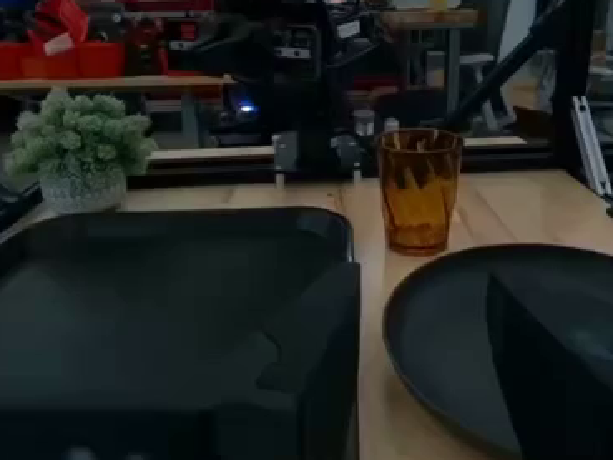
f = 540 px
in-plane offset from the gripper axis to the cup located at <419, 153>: right: 2.0 cm, then down: 7.3 cm
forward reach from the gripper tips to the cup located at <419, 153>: 38.7 cm
